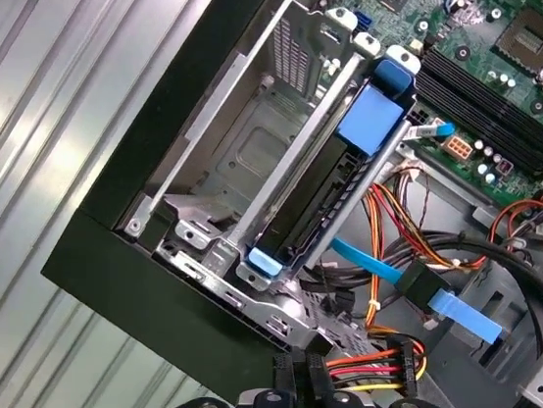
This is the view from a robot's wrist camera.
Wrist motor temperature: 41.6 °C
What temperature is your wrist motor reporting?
41.6 °C
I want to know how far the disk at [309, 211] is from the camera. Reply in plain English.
Approximately 187 mm.
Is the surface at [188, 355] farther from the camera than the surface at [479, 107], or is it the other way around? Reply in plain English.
The surface at [479, 107], by depth.
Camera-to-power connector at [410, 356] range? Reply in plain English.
Roughly 162 mm from the viewpoint.
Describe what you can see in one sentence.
An opened desktop computer lies on a ridged metal surface, showing a drive bay with blue plastic parts, bundles of coloured cables and part of a green circuit board.
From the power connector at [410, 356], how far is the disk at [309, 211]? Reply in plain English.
approx 78 mm
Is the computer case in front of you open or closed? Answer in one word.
Open
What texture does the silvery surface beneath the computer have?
It has long, parallel ridges and grooves.
